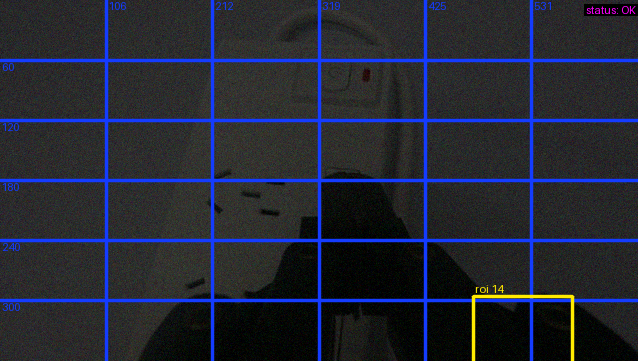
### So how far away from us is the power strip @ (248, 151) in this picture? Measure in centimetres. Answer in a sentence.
The distance from the camera to the power strip @ (248, 151) comes out to 13.8 cm.

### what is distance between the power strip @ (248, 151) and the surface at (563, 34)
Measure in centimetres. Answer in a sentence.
A straight line from the power strip @ (248, 151) to the surface at (563, 34) would be 16.7 cm long.

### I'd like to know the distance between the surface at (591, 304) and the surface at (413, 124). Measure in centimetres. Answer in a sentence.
Between the surface at (591, 304) and the surface at (413, 124), the distance is 10.0 cm.

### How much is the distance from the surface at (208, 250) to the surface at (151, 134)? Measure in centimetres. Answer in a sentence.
The 3D distance between the surface at (208, 250) and the surface at (151, 134) comes to 8.6 cm.

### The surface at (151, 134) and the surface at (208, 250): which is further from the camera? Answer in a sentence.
Of the surface at (151, 134) and the surface at (208, 250), the one with the larger depth is the surface at (151, 134).

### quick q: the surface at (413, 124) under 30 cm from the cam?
yes

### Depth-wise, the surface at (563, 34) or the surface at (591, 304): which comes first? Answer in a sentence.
Of the surface at (563, 34) and the surface at (591, 304), nearest the camera position is the surface at (591, 304).

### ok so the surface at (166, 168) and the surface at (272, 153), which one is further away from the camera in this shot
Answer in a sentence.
As for the surface at (166, 168) and the surface at (272, 153), the farther away is the surface at (166, 168).

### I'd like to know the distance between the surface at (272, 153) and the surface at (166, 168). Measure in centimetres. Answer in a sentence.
Measured in 3D, the distance from the surface at (272, 153) to the surface at (166, 168) is 6.8 cm.

